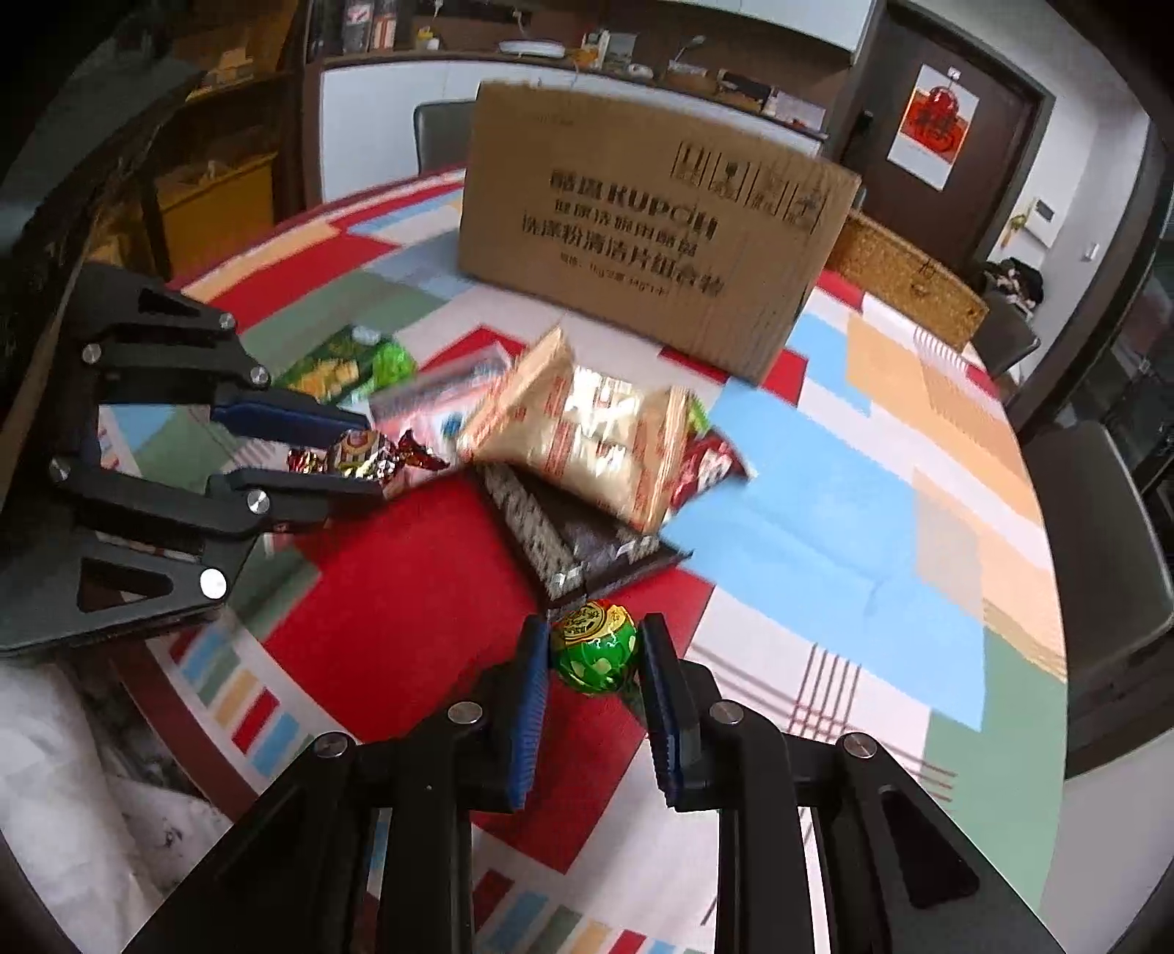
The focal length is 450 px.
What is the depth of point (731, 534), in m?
0.20
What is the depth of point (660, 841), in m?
0.12
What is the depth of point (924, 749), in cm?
14.7
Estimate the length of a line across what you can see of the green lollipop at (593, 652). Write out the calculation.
True size: about 2.5 cm
Edge pixels: (593, 601), (593, 696)
Size in the image = 696 - 601 = 95 px
